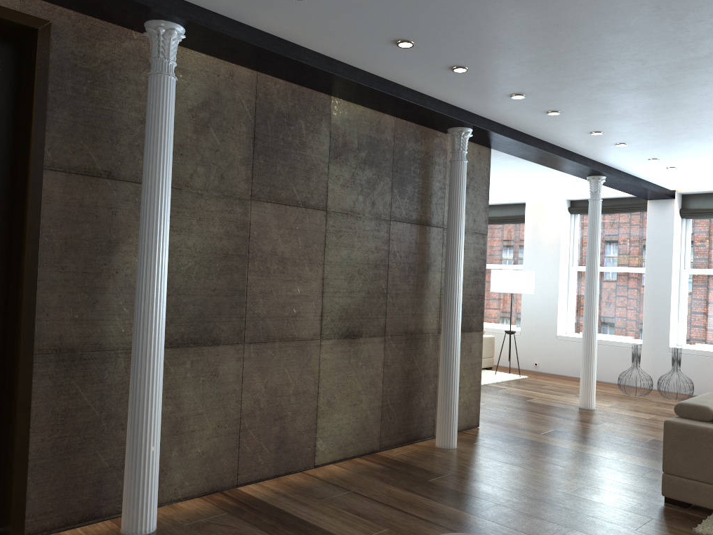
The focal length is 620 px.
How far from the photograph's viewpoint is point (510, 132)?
596 cm

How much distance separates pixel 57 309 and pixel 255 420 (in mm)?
1601

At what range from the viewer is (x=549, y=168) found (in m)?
7.96

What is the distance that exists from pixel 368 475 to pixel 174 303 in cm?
199

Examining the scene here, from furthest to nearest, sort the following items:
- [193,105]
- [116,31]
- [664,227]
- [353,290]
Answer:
1. [664,227]
2. [353,290]
3. [193,105]
4. [116,31]

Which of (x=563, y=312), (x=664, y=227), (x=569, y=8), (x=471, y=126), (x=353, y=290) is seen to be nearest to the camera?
(x=569, y=8)

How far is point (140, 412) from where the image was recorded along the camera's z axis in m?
3.49

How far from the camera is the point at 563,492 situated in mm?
4543

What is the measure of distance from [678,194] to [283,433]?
7648mm

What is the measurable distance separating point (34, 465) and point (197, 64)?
8.44 ft

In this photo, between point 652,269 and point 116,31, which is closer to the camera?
point 116,31

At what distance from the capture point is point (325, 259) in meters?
4.86

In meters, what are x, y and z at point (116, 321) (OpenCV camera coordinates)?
(-1.42, 0.32, 3.68)

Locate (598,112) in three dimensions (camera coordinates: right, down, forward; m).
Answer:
(2.06, -1.32, 5.31)

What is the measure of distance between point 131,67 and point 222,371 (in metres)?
2.01

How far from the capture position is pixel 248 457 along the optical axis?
438 cm

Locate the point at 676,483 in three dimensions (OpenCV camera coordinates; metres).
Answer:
(2.24, 1.51, 4.34)

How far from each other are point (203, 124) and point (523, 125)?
10.4ft

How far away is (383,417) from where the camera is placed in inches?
212

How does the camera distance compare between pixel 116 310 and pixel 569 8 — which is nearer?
pixel 569 8

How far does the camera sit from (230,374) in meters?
4.26

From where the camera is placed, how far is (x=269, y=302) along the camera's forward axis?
4.48 m

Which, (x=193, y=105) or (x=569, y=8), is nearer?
(x=569, y=8)
